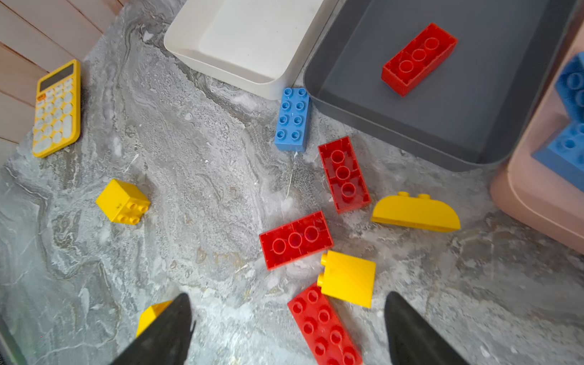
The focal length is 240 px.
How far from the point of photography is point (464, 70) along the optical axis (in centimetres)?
24.3

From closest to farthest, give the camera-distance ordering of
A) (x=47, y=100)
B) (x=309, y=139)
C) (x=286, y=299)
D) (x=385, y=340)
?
(x=385, y=340) < (x=286, y=299) < (x=309, y=139) < (x=47, y=100)

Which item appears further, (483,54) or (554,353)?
(483,54)

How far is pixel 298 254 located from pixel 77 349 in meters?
0.271

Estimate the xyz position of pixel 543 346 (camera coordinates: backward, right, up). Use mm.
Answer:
(-187, 184, -112)

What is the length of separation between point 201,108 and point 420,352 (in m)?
0.316

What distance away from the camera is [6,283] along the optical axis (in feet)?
1.029

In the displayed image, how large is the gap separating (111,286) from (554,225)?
0.410 meters

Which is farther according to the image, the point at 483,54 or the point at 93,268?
the point at 93,268

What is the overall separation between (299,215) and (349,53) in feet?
0.612

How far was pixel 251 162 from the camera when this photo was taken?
0.275 metres

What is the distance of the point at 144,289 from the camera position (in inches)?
10.53

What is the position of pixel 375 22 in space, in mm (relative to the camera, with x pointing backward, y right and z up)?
(-278, 99, 179)

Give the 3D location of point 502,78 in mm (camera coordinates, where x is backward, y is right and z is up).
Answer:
(-233, 205, 96)

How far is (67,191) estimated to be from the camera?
0.328m

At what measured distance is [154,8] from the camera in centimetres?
38.4

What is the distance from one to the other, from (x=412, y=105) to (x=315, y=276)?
0.618ft

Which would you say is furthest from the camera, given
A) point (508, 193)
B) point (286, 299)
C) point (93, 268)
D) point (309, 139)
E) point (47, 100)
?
point (47, 100)

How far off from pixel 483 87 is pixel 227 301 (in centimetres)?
32.2

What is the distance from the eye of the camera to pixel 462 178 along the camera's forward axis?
223 millimetres

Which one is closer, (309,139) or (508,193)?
(508,193)

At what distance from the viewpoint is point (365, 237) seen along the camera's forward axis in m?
0.230

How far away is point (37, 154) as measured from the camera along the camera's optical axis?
0.349 m
